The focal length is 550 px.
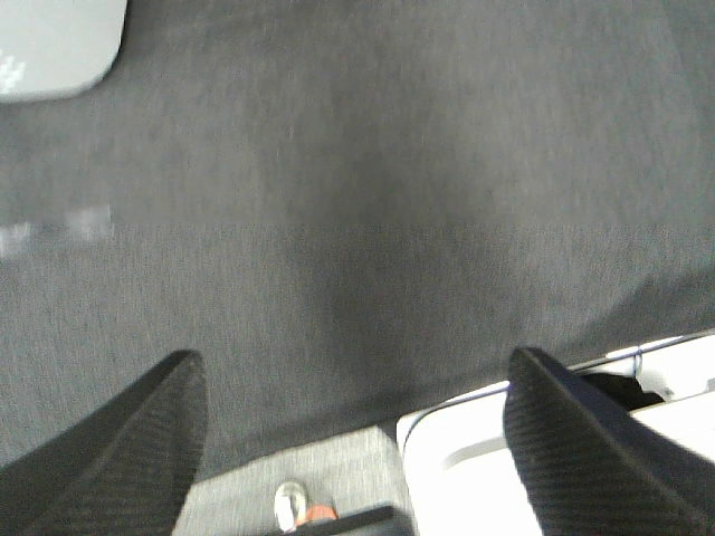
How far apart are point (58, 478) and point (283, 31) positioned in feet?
1.07

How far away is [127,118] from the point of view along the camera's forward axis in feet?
1.15

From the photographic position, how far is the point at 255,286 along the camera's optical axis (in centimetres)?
34.9

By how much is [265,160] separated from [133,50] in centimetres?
10.8

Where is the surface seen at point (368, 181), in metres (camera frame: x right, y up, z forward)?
(0.008, 0.040, 0.351)

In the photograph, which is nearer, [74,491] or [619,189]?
[74,491]

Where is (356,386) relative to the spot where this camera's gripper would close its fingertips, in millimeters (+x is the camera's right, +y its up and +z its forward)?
(1, -58, 226)

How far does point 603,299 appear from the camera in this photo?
0.35 meters

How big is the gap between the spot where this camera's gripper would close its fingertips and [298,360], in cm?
23.3

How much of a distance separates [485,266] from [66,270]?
0.864ft

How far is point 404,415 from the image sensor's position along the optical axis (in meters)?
0.35

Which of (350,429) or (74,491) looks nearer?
(74,491)

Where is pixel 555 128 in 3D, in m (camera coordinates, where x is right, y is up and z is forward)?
(0.127, 0.073, 0.352)

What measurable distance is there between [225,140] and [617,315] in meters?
0.27

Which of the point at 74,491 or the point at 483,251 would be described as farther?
the point at 483,251

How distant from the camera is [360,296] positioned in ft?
1.15

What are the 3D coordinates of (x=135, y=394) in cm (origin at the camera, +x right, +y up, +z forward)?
(-3.7, -2.6, 9.4)

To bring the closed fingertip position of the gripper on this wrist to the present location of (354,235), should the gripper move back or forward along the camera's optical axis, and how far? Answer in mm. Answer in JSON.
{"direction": "forward", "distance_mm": 230}

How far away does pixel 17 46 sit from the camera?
275 millimetres

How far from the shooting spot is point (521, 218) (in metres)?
0.35

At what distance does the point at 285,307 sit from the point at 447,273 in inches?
4.14

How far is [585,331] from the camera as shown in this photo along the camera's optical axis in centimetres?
35.0

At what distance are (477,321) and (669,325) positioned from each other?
0.398 ft

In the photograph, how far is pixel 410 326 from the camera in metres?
0.35

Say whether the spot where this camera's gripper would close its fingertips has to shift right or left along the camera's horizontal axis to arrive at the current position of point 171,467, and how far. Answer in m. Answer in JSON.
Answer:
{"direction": "left", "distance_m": 0.033}
